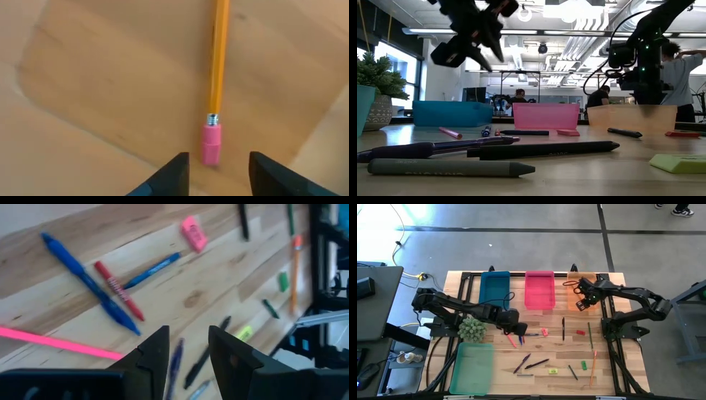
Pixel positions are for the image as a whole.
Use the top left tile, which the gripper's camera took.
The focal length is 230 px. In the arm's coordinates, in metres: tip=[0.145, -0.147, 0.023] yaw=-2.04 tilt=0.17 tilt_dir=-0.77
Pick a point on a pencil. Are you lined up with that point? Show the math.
Pencil: at (216, 67)
Spot straight below the gripper: (215, 143)
Offset right in the picture: about 0.000 m
Offset up in the picture: about 0.044 m
Picture right, in the arm's axes = (cos(yaw), sin(yaw)) = (cos(-2.04), sin(-2.04)) = (-0.452, -0.892)
Picture up, in the arm's axes = (-sin(yaw), cos(yaw)) = (0.892, -0.452)
Move = offset right * picture right + offset up * picture up = 0.000 * (-0.452, -0.892) + 0.044 * (0.892, -0.452) = (0.039, -0.020) m
New position = tip + move = (0.145, -0.147) + (0.039, -0.020) = (0.184, -0.167) m
Length of the move = sqrt(0.039^2 + (-0.020)^2) = 0.044 m
Lined up (within 0.02 m)? 0.044 >= 0.02, so no
